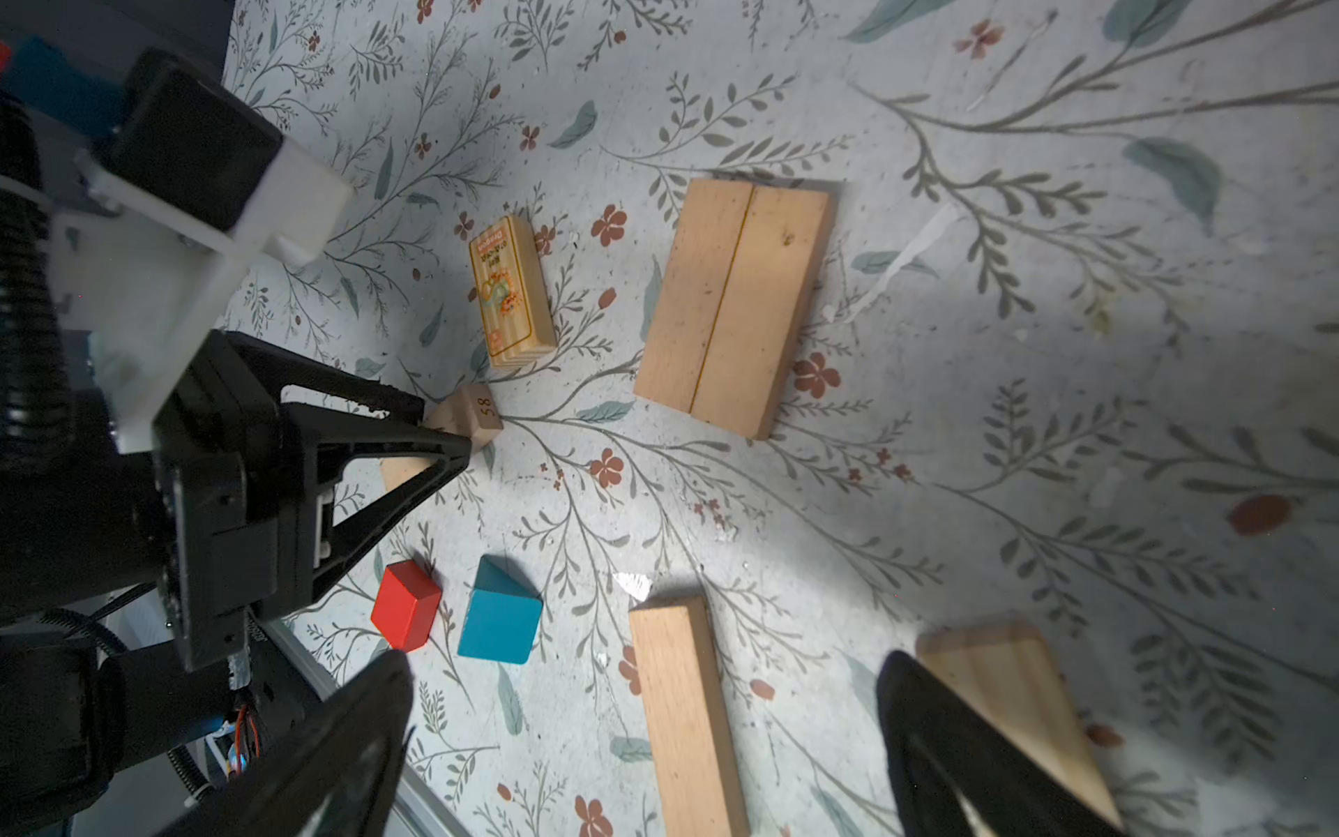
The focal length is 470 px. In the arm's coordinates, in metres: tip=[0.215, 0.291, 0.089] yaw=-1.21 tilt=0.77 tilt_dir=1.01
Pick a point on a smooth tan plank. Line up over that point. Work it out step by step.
Smooth tan plank: pixel (671, 629)
Where the gripper would land: (755, 588)
Gap right in the picture ≈ -0.025 m
Gap up in the picture ≈ -0.013 m
Picture right, in the arm's axes = (cos(yaw), sin(yaw)) = (cos(-1.21), sin(-1.21)) = (0.353, -0.936)
Picture up, in the arm's axes = (-sin(yaw), cos(yaw)) = (0.936, 0.353)
Move = gap right · picture right + gap up · picture up = -0.025 · (0.353, -0.936) + (-0.013) · (0.936, 0.353) = (-0.021, 0.019) m
New position = tip + move = (0.215, 0.291) + (-0.021, 0.019) = (0.194, 0.310) m
Length of the move = √((-0.021)² + 0.019²) = 0.028 m
Lined up before the move (within 0.02 m)? 0.028 ≥ 0.02, so no
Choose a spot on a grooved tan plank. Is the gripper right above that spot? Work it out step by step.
Grooved tan plank: pixel (783, 239)
Where the gripper would land: (755, 588)
Gap right in the picture ≈ 0.018 m
Gap up in the picture ≈ 0.105 m
Picture right, in the arm's axes = (cos(yaw), sin(yaw)) = (cos(-1.21), sin(-1.21)) = (0.353, -0.936)
Picture up, in the arm's axes = (-sin(yaw), cos(yaw)) = (0.936, 0.353)
Move = gap right · picture right + gap up · picture up = 0.018 · (0.353, -0.936) + 0.105 · (0.936, 0.353) = (0.105, 0.020) m
New position = tip + move = (0.215, 0.291) + (0.105, 0.020) = (0.320, 0.311) m
Length of the move = √(0.105² + 0.020²) = 0.107 m
Lined up (within 0.02 m)? 0.107 ≥ 0.02, so no
